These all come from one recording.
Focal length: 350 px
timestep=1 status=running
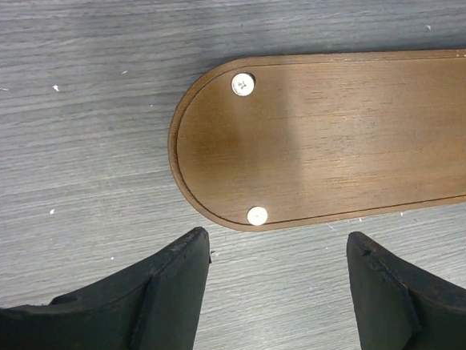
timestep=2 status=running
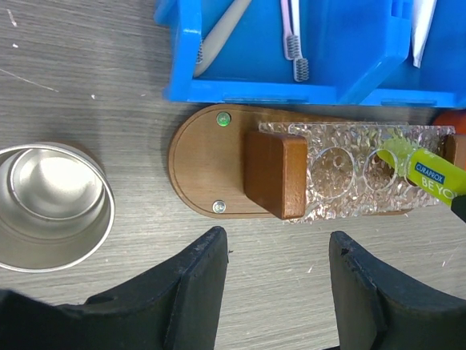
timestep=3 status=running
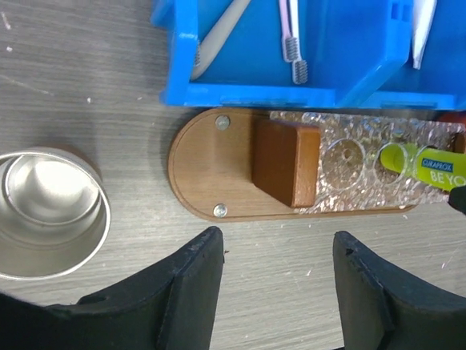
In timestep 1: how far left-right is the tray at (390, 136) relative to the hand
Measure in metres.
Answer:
Should be 0.069 m right.
